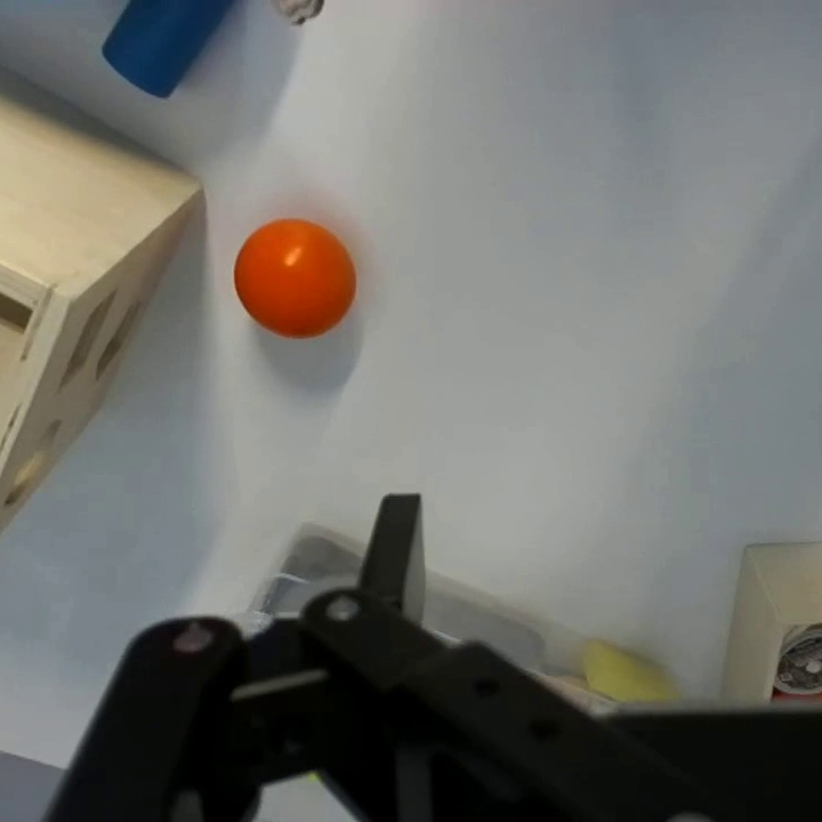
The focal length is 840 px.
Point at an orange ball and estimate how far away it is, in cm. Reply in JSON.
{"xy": [293, 264], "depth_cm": 35.7}
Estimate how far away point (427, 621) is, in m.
0.480
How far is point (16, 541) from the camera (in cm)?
48.6
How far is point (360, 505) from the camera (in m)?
0.474
